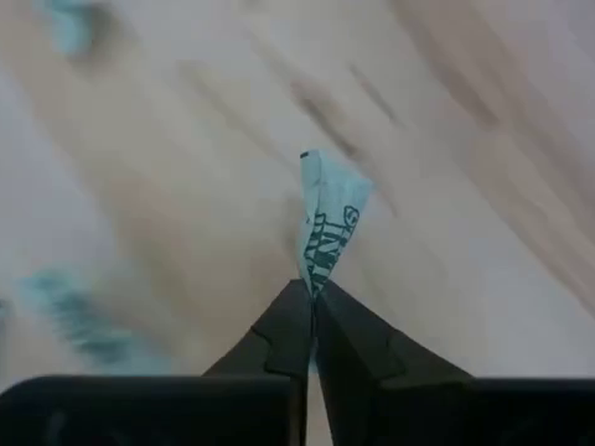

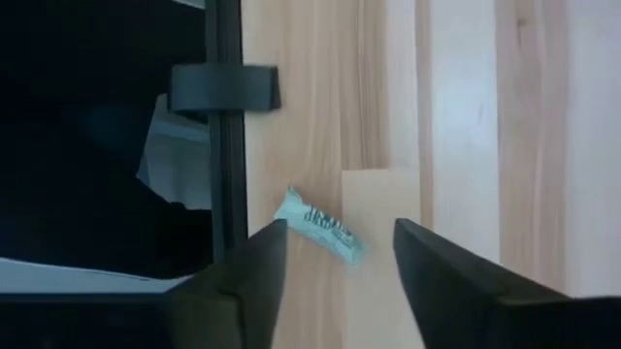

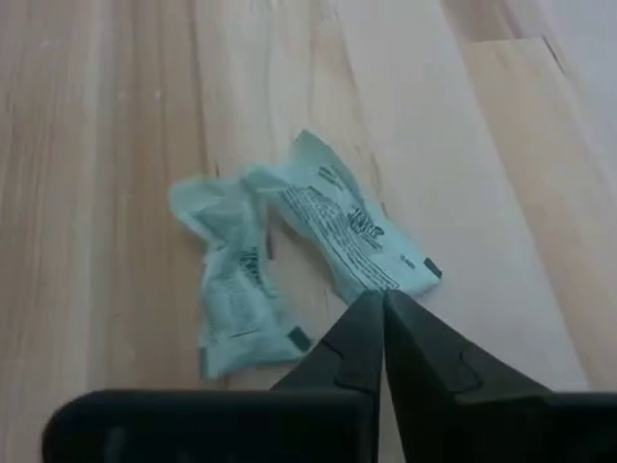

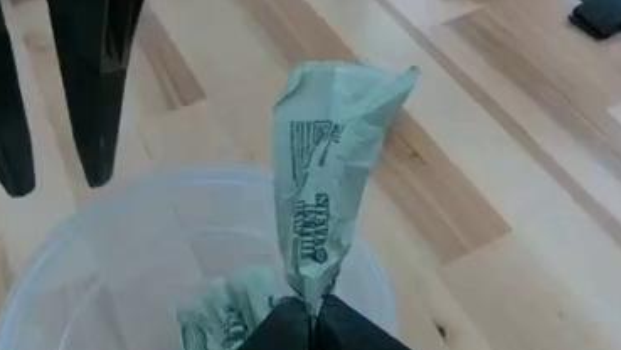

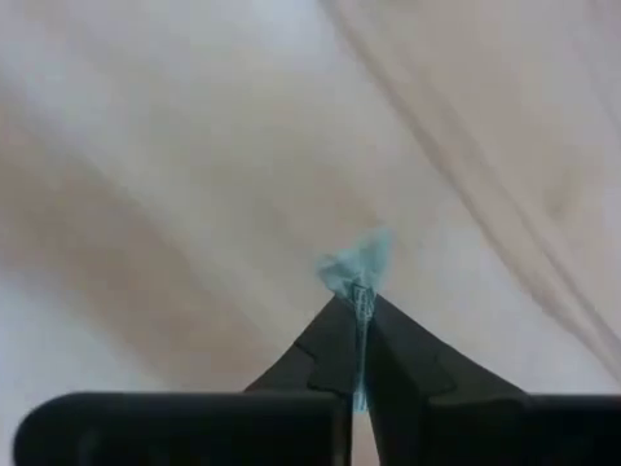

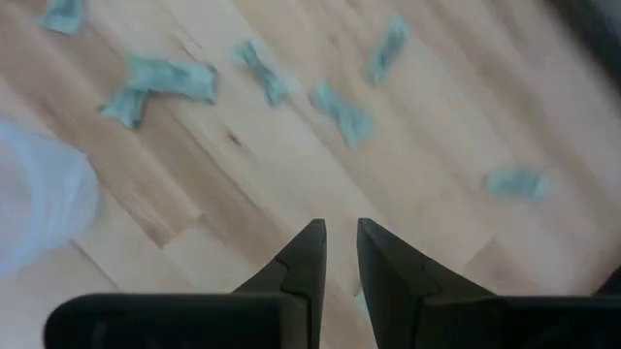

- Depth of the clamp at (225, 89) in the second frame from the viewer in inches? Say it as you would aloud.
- Seven inches
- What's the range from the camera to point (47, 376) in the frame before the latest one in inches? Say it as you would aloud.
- Five inches
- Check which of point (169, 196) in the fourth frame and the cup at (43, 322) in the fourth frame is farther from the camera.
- Point (169, 196) in the fourth frame
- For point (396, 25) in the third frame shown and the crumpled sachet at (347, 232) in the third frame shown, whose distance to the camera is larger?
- Point (396, 25) in the third frame shown
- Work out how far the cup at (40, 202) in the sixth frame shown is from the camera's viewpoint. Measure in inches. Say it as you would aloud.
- Seven inches
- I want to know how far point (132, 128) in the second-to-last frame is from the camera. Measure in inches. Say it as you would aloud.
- Five inches
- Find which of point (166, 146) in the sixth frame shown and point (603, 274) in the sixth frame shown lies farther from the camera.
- Point (603, 274) in the sixth frame shown
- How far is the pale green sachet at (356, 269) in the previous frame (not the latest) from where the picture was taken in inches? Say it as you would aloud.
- Five inches
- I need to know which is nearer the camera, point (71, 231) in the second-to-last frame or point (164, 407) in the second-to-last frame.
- Point (164, 407) in the second-to-last frame
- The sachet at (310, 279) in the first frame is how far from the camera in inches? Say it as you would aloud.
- Four inches
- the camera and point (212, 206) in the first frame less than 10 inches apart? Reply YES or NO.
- YES
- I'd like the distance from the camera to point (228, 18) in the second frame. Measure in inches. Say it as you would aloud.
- Seven inches
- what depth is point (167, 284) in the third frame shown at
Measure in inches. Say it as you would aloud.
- Five inches
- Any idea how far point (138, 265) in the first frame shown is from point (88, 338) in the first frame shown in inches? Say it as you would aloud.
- One inch
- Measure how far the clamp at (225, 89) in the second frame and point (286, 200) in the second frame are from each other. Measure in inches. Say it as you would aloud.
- Three inches
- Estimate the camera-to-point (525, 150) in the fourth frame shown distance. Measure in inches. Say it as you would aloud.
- Eleven inches
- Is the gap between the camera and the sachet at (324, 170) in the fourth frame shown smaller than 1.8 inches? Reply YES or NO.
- NO
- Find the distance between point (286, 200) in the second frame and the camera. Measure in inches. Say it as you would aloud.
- Seven inches
